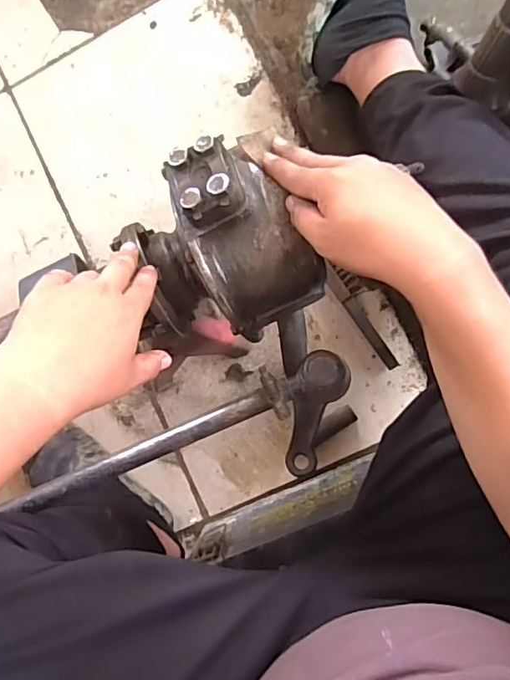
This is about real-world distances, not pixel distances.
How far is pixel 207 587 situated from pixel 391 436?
0.246 m

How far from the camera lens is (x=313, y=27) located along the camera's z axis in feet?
2.345

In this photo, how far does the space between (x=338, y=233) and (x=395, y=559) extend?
0.991ft

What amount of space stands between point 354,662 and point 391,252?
280 mm

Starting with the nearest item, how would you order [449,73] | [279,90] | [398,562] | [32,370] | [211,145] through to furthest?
[32,370] < [211,145] < [398,562] < [449,73] < [279,90]

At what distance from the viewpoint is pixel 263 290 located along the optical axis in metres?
0.475

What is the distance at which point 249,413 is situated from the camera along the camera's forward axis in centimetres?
48.2

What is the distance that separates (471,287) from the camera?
0.362 meters

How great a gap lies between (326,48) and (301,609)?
0.679 m

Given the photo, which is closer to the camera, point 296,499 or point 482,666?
point 482,666

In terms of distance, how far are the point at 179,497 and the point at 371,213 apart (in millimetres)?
598

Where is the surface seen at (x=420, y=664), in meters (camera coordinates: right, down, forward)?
(0.106, 0.210, 0.349)

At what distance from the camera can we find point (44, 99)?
0.832m

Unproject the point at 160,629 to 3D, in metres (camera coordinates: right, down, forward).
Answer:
(-0.079, 0.240, 0.429)

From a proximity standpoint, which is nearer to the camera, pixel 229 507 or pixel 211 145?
pixel 211 145

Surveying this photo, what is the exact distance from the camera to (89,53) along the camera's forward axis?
82.6 centimetres

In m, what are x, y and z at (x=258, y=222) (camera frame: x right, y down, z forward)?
(0.002, -0.099, 0.443)

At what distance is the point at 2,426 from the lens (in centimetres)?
30.1

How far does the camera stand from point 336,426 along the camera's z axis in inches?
31.25

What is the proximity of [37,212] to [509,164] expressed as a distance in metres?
0.687

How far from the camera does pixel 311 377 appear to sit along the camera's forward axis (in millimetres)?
475

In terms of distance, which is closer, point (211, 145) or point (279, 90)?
point (211, 145)

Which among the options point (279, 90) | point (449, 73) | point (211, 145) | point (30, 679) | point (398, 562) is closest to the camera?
point (30, 679)
